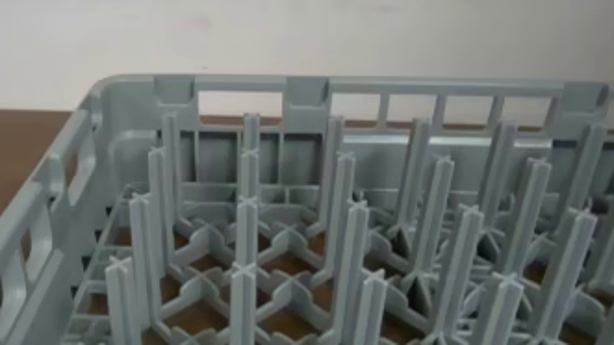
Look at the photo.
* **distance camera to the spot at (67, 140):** 32.3 centimeters
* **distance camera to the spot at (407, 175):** 44.6 centimeters
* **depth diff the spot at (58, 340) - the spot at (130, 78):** -12.3 centimeters
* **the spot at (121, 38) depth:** 58.6 centimeters
